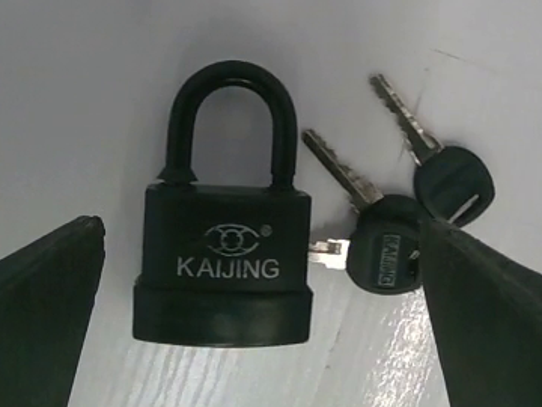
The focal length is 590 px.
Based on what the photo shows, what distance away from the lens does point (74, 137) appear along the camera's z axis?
191 millimetres

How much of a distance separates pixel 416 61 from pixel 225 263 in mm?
96

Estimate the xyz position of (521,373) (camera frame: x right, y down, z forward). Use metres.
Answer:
(0.039, 0.027, 0.094)

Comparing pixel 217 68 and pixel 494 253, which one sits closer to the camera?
pixel 494 253

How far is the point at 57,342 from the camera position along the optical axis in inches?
4.84

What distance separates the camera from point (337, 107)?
7.88 inches

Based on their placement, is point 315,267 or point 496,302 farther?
point 315,267

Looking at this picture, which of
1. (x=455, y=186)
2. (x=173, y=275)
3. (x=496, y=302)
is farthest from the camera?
(x=455, y=186)

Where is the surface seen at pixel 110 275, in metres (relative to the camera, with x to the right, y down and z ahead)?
(-0.055, 0.024, 0.202)

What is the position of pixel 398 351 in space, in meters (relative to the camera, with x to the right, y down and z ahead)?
(0.047, 0.055, 0.223)

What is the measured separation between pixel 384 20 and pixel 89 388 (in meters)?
0.164

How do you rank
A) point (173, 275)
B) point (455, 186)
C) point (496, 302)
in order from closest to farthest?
point (496, 302)
point (173, 275)
point (455, 186)

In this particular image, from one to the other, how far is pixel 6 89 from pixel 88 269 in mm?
79

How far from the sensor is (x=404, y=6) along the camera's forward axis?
196 mm

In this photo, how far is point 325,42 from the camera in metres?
0.195

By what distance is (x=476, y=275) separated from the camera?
11.3 cm

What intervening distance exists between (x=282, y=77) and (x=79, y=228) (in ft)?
0.294

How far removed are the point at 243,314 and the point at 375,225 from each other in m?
0.055

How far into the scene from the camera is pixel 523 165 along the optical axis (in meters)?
0.214

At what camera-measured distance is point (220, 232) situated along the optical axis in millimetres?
177

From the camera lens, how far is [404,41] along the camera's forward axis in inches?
7.81

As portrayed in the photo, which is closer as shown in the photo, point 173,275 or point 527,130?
point 173,275

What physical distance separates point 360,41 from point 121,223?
102 millimetres
